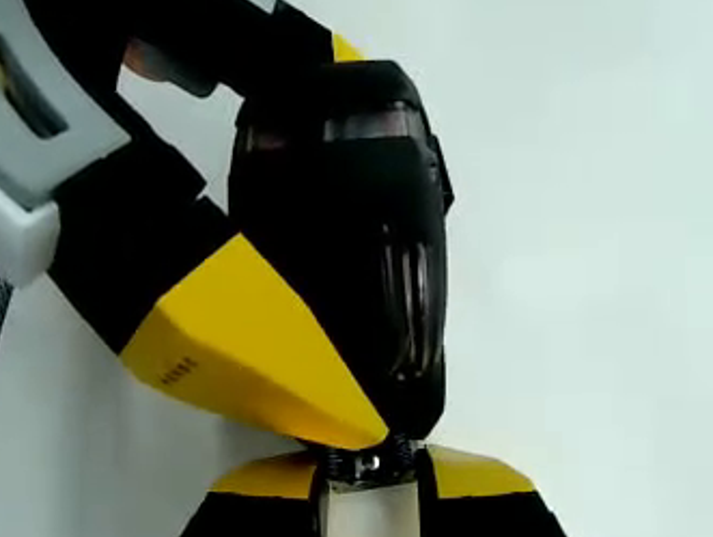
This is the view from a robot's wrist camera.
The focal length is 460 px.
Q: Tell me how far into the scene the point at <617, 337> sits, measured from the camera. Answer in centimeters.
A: The depth is 13.9 cm.
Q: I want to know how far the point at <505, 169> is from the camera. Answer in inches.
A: Depth: 7.4 in.
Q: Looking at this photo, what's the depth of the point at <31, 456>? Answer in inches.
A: The depth is 5.0 in.
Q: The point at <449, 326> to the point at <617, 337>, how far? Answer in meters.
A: My estimate is 0.060 m.
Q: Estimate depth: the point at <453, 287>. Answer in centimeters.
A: 15.7 cm.
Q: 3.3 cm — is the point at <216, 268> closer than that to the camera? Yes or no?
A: no
